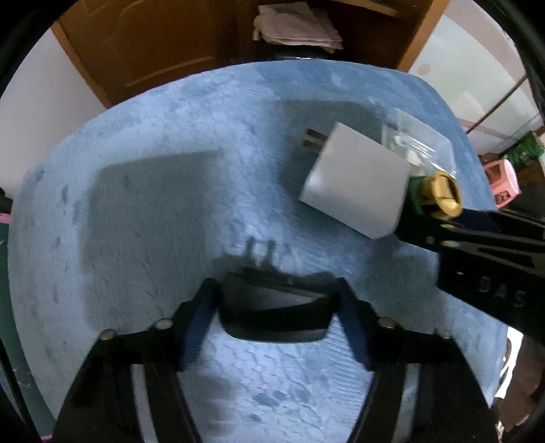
How far off is the surface at x=235, y=194 from the surface at x=297, y=85? (Unit: inches)
Answer:
4.4 inches
How far is the surface at x=410, y=187 located from the surface at x=126, y=230? (Unit: inches)
Answer:
7.5 inches
Which is closer to where the photo was taken from, the surface at x=126, y=230 or the surface at x=202, y=105?
Answer:
the surface at x=126, y=230
